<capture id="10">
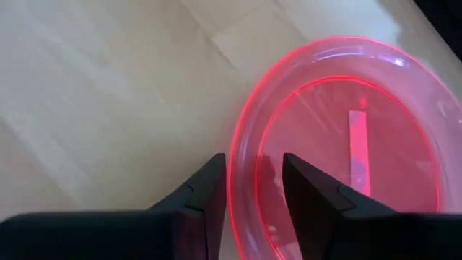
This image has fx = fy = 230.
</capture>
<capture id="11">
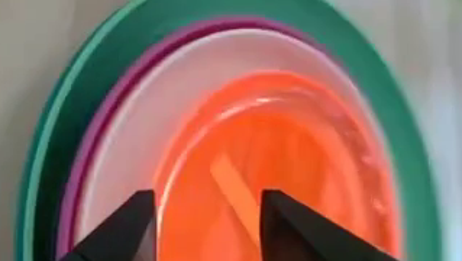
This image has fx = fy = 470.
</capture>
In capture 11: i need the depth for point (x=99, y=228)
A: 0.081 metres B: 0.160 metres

A

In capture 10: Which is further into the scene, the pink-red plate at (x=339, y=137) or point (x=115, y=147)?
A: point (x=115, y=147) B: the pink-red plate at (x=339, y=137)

B

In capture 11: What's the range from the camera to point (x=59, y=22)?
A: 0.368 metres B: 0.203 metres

B

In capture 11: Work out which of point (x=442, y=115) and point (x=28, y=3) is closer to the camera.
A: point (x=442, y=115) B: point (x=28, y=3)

B

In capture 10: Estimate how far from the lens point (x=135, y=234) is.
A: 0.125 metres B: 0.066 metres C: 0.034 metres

C

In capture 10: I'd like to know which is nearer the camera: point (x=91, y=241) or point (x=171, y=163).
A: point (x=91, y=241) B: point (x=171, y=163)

A

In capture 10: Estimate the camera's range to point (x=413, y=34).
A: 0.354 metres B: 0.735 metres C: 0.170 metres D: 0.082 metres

C

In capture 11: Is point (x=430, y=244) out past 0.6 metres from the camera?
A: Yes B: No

B

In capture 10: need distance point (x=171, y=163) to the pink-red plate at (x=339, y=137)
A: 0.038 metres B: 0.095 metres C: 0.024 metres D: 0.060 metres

B

